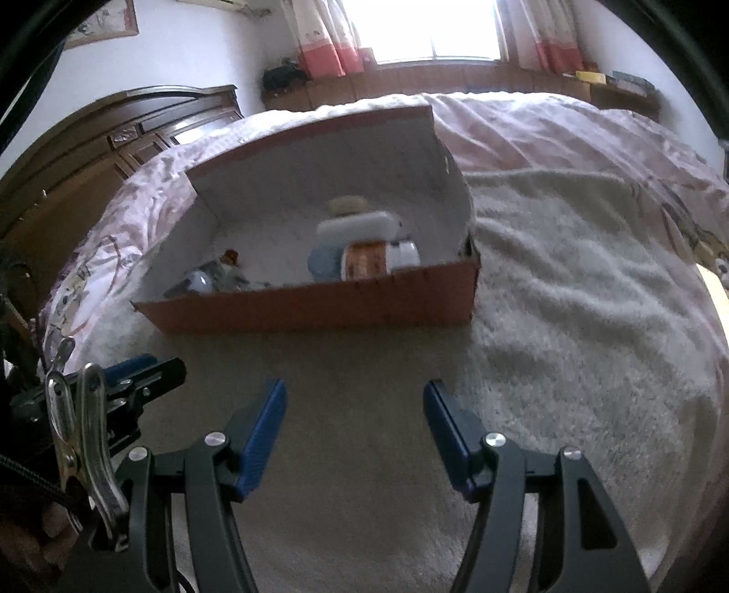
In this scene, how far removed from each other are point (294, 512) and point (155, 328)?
0.23 m

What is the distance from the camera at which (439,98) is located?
43.0 cm

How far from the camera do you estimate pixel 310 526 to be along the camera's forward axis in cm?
11.5

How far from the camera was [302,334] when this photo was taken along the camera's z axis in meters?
0.19

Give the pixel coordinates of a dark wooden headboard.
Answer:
[114, 137]

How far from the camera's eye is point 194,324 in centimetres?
20.0

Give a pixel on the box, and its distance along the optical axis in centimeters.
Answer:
(318, 309), 16.4 centimeters

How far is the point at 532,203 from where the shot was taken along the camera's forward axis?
0.692 feet

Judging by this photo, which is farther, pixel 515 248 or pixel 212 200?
pixel 212 200

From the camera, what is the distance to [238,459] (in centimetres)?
6.8

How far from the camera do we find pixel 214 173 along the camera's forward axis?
0.853ft

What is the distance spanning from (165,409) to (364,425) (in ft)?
0.54

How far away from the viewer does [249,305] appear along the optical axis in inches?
6.56

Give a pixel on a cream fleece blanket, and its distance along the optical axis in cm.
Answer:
(570,328), 13.9 cm

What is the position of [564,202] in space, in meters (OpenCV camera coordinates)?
(0.210, -0.109, 0.203)

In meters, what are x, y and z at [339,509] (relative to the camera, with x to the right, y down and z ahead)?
(-0.007, 0.102, 0.118)

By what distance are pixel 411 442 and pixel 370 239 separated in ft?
0.39

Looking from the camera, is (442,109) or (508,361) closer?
(508,361)

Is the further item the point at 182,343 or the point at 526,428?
the point at 182,343

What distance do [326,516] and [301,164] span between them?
0.29 meters
